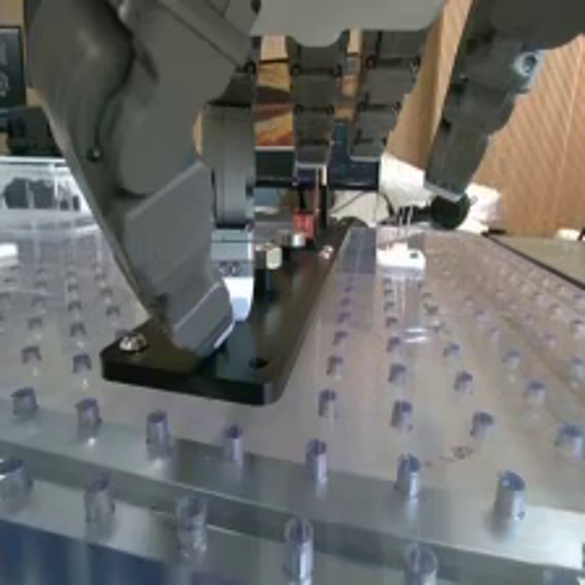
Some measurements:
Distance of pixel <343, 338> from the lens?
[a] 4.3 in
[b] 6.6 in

b

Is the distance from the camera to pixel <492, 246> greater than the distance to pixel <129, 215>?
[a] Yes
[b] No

a

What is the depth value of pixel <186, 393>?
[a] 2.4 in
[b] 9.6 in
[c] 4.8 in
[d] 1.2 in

c

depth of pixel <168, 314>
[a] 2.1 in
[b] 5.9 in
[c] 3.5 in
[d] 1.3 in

c

